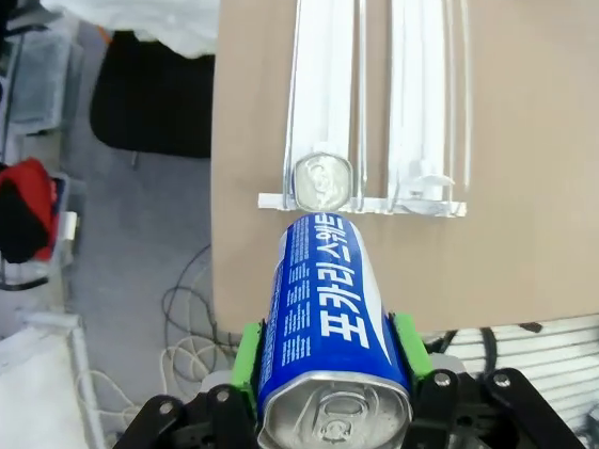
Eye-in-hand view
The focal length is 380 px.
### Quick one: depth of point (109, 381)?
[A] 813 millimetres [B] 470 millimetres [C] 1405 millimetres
[C]

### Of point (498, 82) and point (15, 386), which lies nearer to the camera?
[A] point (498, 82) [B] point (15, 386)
[A]

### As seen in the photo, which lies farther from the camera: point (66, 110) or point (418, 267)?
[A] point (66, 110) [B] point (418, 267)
[A]

